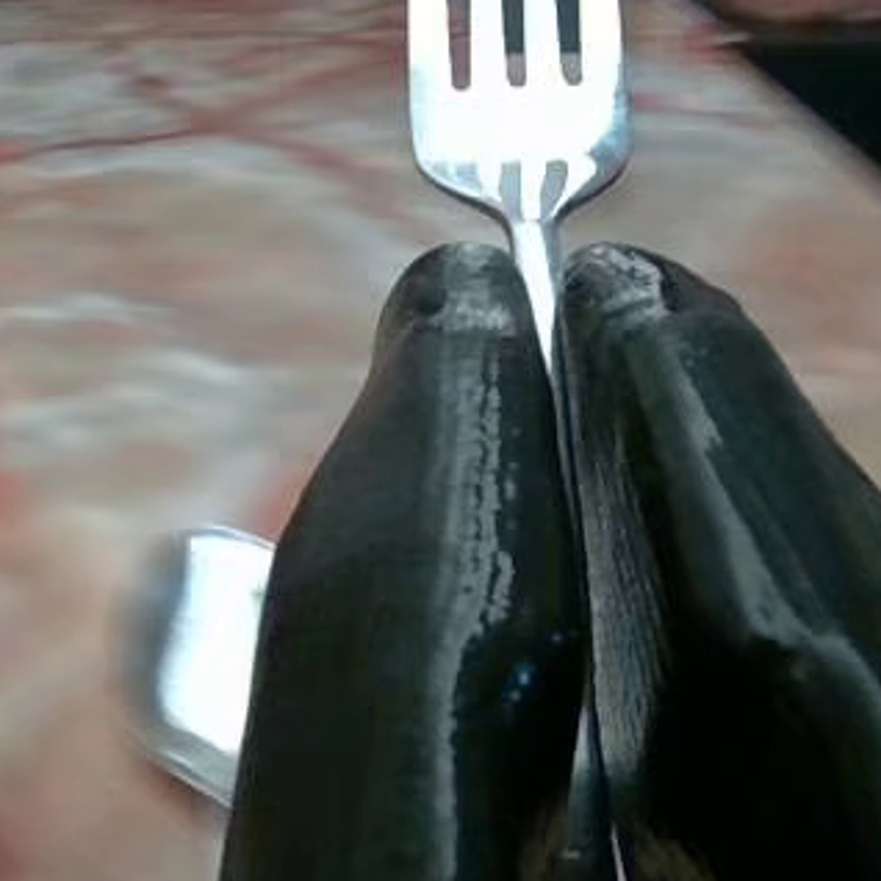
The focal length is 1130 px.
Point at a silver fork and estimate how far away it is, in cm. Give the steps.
Location: (524, 150)
Opposite edges: (411, 96), (621, 77)
Size in the image = √((621 - 411)² + (96 - 77)²) = 211 px
Physical size ≈ 2.4 cm
Distance from the camera = focal length × physical size / size in the image = 1130 × 2.4 / 211 = 12.9 cm
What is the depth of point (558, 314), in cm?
9.4
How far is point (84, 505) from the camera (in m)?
0.280
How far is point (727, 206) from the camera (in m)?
0.445
